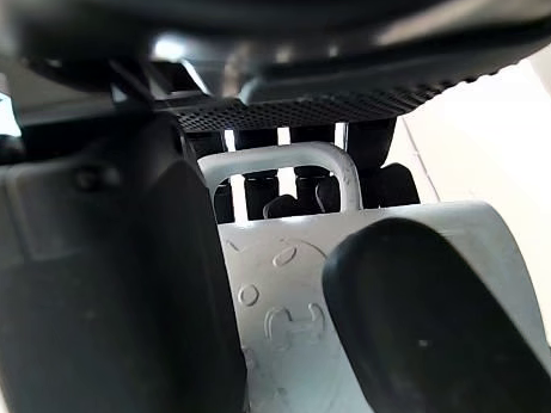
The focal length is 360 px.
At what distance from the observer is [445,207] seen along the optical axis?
88 millimetres

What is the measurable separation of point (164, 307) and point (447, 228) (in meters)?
0.064

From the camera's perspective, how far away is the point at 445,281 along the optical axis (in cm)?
4.7

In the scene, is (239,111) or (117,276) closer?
(117,276)

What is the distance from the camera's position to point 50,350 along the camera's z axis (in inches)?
1.68

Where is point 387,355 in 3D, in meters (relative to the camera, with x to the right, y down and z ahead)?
(0.015, 0.019, 0.046)

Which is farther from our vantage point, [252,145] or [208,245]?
[252,145]

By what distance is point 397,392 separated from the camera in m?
0.045

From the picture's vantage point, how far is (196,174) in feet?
0.206

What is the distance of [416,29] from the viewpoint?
0.160ft

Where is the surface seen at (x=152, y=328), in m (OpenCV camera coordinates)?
(-0.017, 0.017, 0.048)

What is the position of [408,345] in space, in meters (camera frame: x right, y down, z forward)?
(0.017, 0.018, 0.044)

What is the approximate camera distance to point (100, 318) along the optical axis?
44mm

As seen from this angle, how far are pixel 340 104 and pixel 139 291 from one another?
5.5 centimetres

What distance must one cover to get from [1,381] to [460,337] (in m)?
0.056

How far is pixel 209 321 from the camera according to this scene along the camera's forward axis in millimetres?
60

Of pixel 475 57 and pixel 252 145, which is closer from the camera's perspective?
pixel 475 57

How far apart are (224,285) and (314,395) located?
0.097ft

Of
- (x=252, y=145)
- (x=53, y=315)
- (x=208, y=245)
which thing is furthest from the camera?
(x=252, y=145)

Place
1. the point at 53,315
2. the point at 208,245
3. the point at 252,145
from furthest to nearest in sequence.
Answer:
the point at 252,145
the point at 208,245
the point at 53,315

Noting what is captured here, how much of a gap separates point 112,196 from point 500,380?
5.3 cm

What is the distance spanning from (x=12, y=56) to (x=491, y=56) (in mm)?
64

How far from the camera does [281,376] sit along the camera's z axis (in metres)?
0.073
